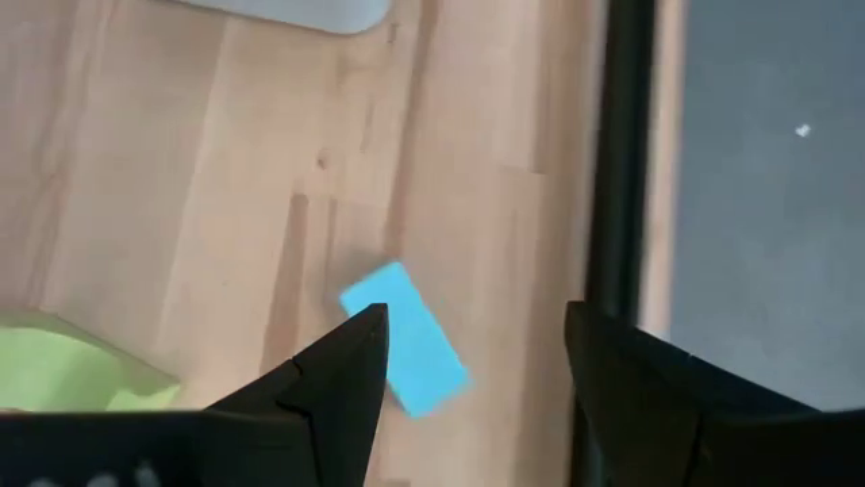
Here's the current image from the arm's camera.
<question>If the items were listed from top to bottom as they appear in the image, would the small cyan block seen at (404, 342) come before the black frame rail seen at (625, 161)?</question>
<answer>No</answer>
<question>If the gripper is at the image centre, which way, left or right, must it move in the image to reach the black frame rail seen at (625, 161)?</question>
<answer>Right</answer>
